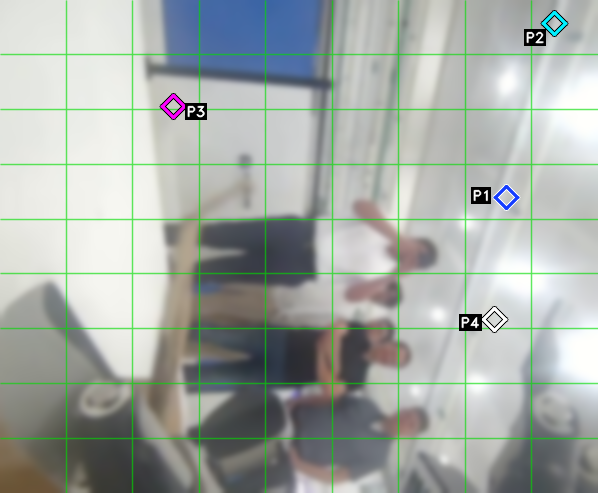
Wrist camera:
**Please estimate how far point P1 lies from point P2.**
approximately 5.7ft

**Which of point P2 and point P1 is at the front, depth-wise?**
point P2

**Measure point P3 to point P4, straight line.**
approximately 14.5ft

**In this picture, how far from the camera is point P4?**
approximately 16.6ft

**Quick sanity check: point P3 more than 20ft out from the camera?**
no

